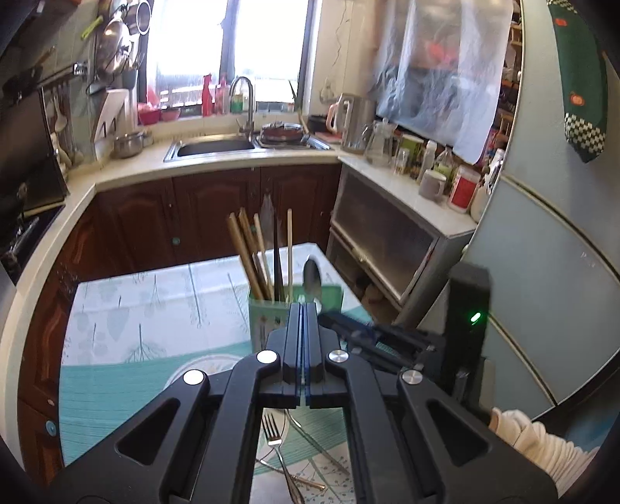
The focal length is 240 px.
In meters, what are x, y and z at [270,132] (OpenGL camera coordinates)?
(-0.175, 0.570, -1.072)

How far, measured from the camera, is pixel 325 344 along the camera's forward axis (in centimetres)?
9.6

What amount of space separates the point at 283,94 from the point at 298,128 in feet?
1.661

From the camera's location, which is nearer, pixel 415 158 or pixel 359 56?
pixel 415 158

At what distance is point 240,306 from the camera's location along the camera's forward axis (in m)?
0.490

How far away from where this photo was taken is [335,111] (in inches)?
44.89

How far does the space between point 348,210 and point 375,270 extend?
1.057 ft

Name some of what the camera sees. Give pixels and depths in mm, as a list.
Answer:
- desk (136, 306): 432 mm
- fork (273, 434): 280 mm

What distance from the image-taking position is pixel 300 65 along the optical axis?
1.274m

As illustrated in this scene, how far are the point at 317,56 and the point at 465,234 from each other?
1.370 m

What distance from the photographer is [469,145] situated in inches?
28.79

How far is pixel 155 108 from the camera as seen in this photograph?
97.7cm

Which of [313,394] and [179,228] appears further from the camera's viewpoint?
[179,228]

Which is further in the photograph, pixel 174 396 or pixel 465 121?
pixel 465 121

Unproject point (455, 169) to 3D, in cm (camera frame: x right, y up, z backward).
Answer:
(63.3, 32.6, -81.3)

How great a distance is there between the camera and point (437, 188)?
0.787 metres

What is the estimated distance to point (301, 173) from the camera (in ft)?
3.363

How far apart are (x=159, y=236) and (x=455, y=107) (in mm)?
1444
